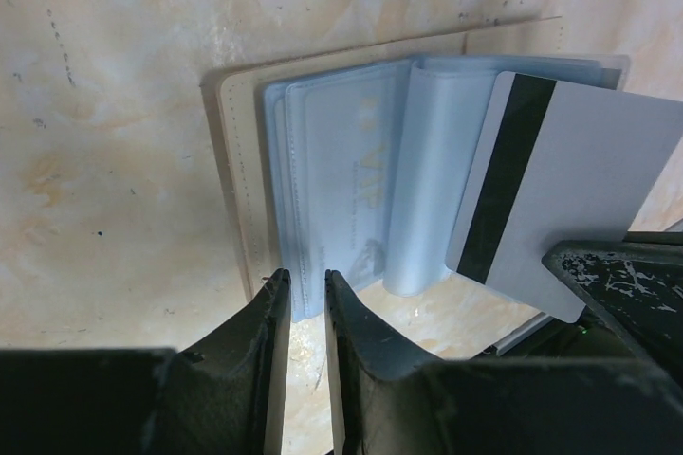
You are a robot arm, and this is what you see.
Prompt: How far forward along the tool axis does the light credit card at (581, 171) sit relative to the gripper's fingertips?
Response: About 2.1 centimetres

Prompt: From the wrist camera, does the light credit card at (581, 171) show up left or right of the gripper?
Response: Right

